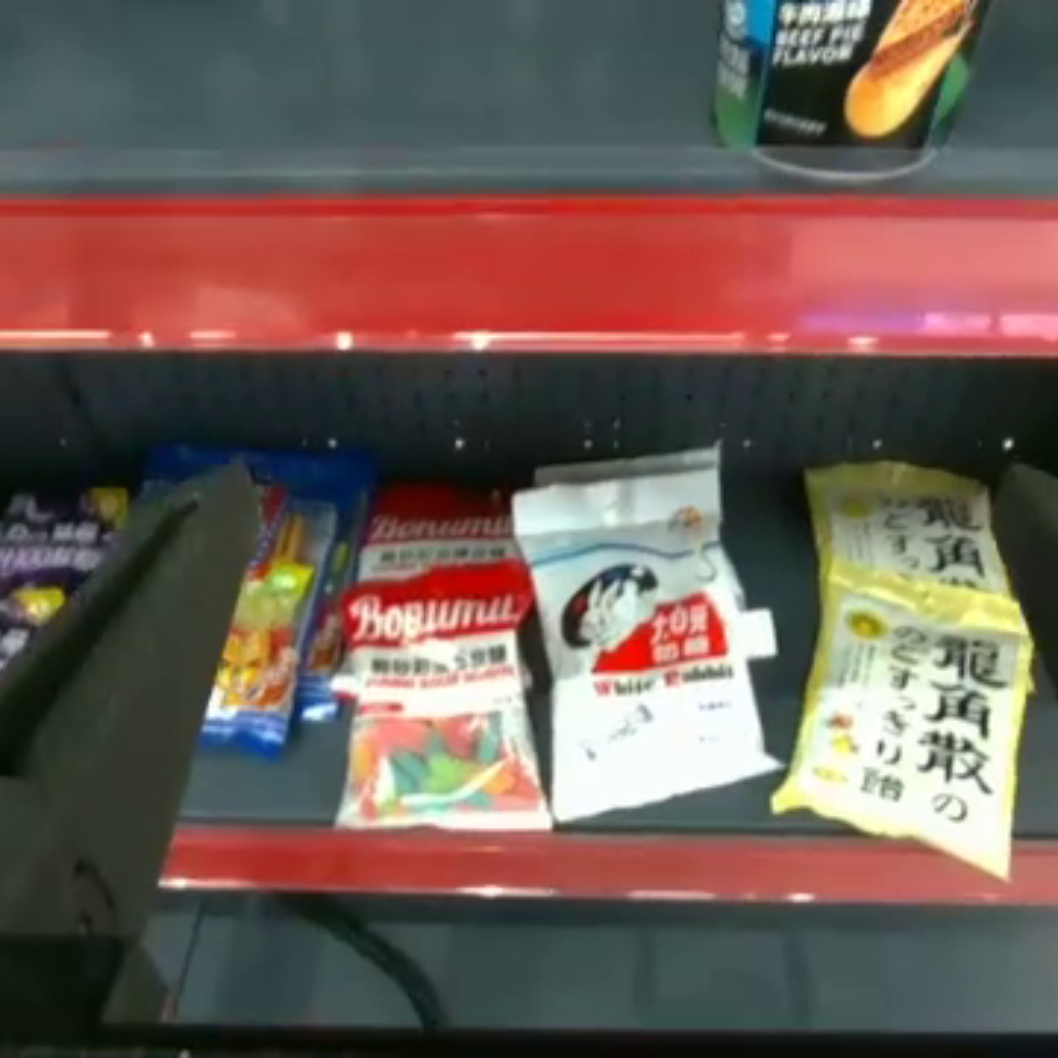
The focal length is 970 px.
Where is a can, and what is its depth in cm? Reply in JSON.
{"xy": [839, 89], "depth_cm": 23.4}
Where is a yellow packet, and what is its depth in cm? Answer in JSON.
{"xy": [906, 762], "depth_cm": 57.1}
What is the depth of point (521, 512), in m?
0.65
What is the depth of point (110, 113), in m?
0.29
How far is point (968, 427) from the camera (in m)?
0.71
